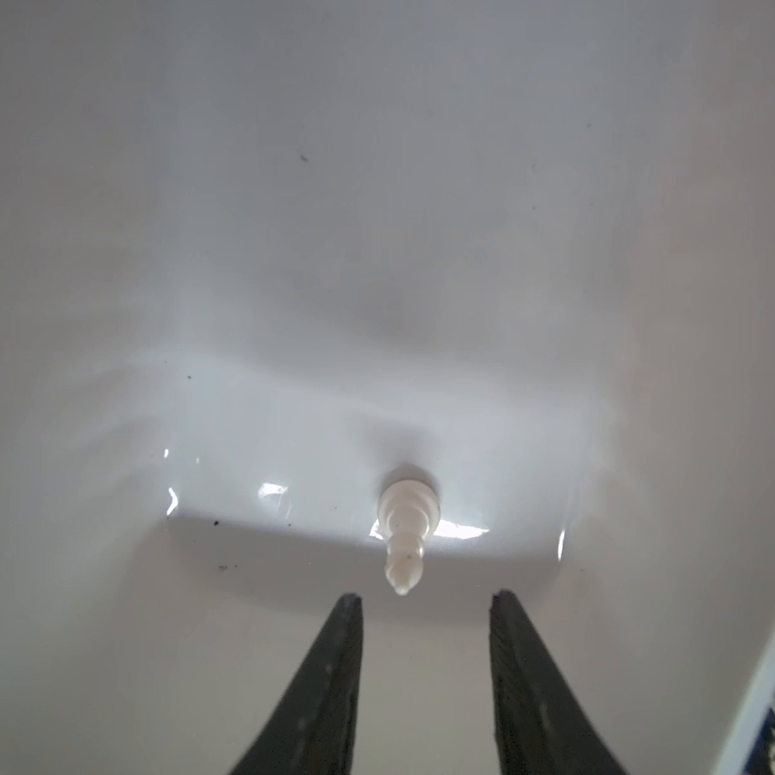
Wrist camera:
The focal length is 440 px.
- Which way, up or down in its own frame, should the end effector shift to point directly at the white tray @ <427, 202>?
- Up.
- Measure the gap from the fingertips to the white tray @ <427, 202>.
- 9.7 cm.
